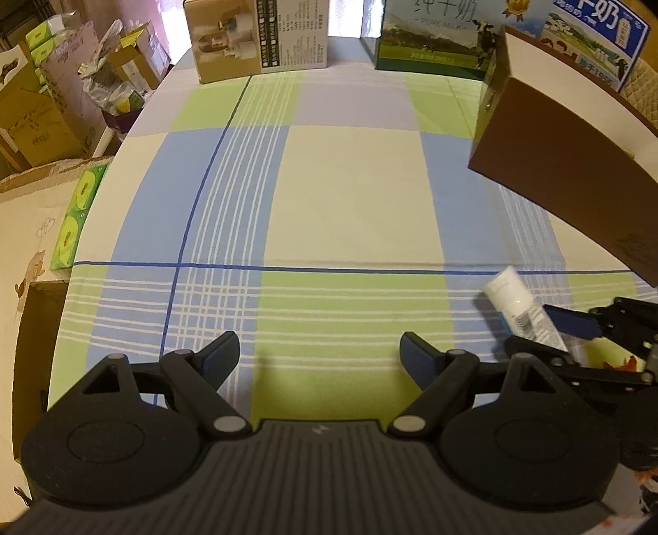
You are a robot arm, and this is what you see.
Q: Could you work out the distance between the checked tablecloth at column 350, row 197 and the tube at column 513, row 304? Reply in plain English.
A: Straight-line distance, the checked tablecloth at column 350, row 197 to the tube at column 513, row 304: 0.162 meters.
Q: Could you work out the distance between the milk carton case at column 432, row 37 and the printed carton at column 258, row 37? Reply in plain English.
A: Straight-line distance, the milk carton case at column 432, row 37 to the printed carton at column 258, row 37: 0.236 meters.
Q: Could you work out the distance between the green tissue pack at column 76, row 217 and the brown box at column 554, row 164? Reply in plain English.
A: Straight-line distance, the green tissue pack at column 76, row 217 to the brown box at column 554, row 164: 0.757 meters.
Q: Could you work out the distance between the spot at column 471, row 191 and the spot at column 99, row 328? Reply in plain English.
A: Straight-line distance, the spot at column 471, row 191 to the spot at column 99, row 328: 0.366 meters.
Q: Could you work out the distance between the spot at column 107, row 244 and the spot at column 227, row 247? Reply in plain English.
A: Straight-line distance, the spot at column 107, row 244 to the spot at column 227, row 247: 0.126 meters.
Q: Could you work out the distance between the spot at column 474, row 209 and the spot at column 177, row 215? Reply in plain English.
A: Straight-line distance, the spot at column 474, row 209 to the spot at column 177, row 215: 0.276 meters.
